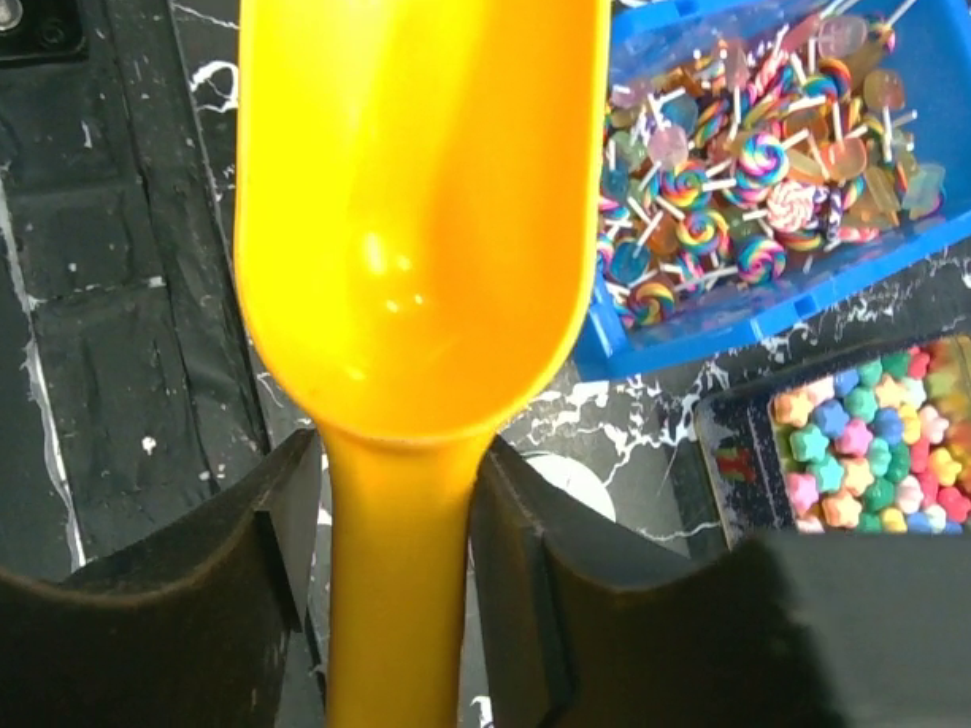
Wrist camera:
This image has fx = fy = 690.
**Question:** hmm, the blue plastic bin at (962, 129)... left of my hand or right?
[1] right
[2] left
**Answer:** 1

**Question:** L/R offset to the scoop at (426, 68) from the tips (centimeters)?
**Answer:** 0.7 centimetres right

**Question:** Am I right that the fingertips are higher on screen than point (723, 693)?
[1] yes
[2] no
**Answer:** 1

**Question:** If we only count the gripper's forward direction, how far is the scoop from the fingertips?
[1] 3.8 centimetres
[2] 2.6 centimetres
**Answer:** 1

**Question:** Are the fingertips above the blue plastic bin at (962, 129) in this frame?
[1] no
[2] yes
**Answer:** 1

